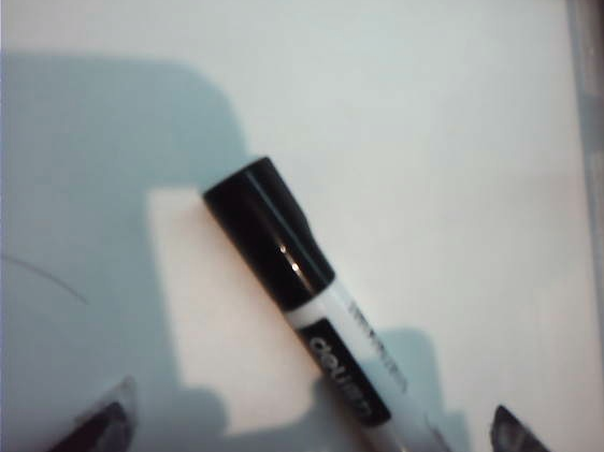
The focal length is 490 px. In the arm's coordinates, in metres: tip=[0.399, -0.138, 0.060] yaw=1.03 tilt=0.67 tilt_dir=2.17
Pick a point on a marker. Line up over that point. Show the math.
Marker: pixel (311, 325)
Where the gripper would land: (284, 395)
Offset right in the image ≈ 0.002 m
Offset up in the image ≈ 0.018 m
Image right, in the arm's axes = (cos(yaw), sin(yaw)) = (cos(1.03), sin(1.03)) = (0.515, 0.857)
Image up, in the arm's axes = (-sin(yaw), cos(yaw)) = (-0.857, 0.515)
Move = offset right × image right + offset up × image up = 0.002 × (0.515, 0.857) + 0.018 × (-0.857, 0.515) = (-0.014, 0.011) m
Target = tip + move = (0.399, -0.138) + (-0.014, 0.011) = (0.385, -0.127) m
Length of the move = √((-0.014)² + 0.011²) = 0.018 m
Lined up before the move (within 0.02 m)? 0.018 < 0.02, so yes
